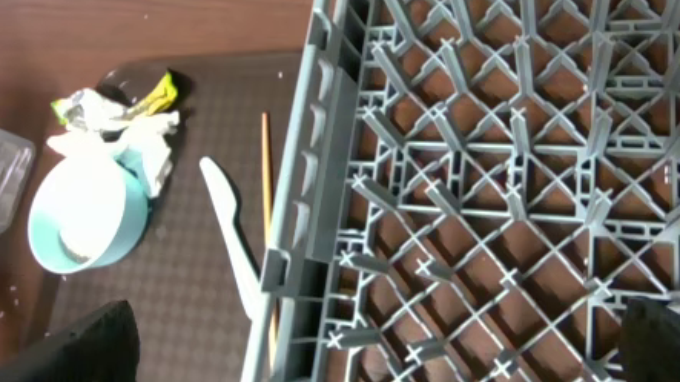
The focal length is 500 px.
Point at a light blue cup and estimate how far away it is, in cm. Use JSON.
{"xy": [88, 183], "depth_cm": 51.1}
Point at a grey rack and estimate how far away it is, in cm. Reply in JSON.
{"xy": [607, 75], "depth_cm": 36.4}
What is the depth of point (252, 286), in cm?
44.4
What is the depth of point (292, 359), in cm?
37.4
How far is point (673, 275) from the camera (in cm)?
34.4
